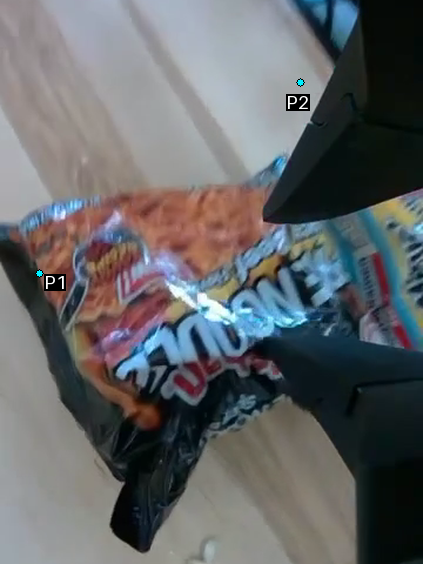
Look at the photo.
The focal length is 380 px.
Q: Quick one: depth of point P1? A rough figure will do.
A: Approximately 0.12 meters
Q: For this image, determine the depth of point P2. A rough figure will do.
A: Approximately 0.29 meters
